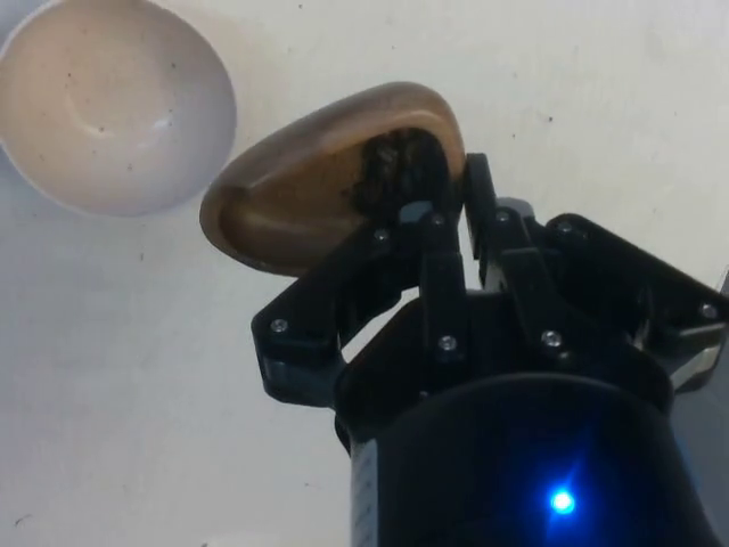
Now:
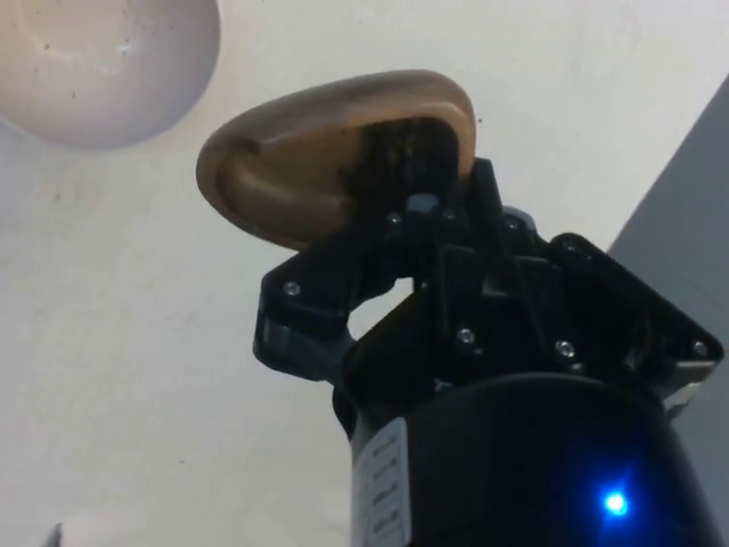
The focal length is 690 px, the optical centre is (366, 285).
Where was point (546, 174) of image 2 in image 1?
[643, 161]
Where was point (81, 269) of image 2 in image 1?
[173, 317]
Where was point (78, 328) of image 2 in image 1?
[181, 370]
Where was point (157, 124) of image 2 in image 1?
[198, 183]
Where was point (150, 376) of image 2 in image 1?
[256, 408]
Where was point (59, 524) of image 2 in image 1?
[201, 546]
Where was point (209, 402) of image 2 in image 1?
[317, 428]
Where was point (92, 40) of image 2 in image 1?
[139, 116]
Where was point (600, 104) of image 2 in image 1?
[695, 76]
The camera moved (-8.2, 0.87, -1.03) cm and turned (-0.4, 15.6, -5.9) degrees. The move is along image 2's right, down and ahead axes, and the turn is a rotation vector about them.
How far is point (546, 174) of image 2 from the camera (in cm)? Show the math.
Same point in image 1: (643, 161)
Lens distortion: small
Corrected for the turn = (643, 161) rotated by (0.4, -15.6, 5.9) degrees = (453, 183)
Parallax in x = 453 - 546 = -93 px
Pixels from centre = 453 - 366 = 87 px
Depth = (focal length * move right - pixels from centre * move ahead) / parallax = (690 * (-8.2) - 87 * (-1.03)) / (-93) = (-5658 - (-89.61)) / (-93) = -5568.39 / (-93) = 59.9 cm
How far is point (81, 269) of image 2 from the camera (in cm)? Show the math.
Same point in image 1: (173, 317)
Lens distortion: small
Corrected for the turn = (173, 317) rotated by (0.4, -15.6, 5.9) degrees = (-54, 283)
Parallax in x = -54 - 81 = -135 px
Pixels from centre = -54 - 366 = -420 px
Depth = (focal length * move right - pixels from centre * move ahead) / parallax = (690 * (-8.2) - (-420) * (-1.03)) / (-135) = (-5658 - 432.6) / (-135) = -6090.6 / (-135) = 45.1 cm
